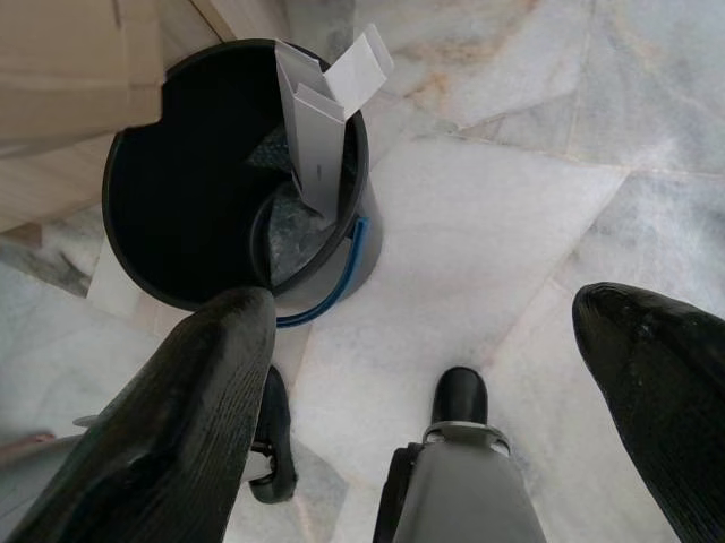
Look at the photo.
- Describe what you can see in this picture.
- The camera looks down past two dark, ridged gripper fingers at a pale marble-like floor. A black bucket with a blue handle holds an opened white box and some clear plastic packaging. Part of a brown cardboard object shows in the top left, and grey metal parts with black rounded ends are near the bottom.
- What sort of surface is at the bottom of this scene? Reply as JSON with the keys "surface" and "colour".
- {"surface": "stone-look floor, like marble", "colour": "white and pale grey with some brownish veins"}
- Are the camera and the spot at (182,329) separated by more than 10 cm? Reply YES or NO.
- NO
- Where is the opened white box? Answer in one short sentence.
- The opened white box is standing in the black bucket, with its flaps sticking up over the rim.
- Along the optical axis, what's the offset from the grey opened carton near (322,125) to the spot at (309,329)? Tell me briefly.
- The spot at (309,329) is 26.0 cm farther back.
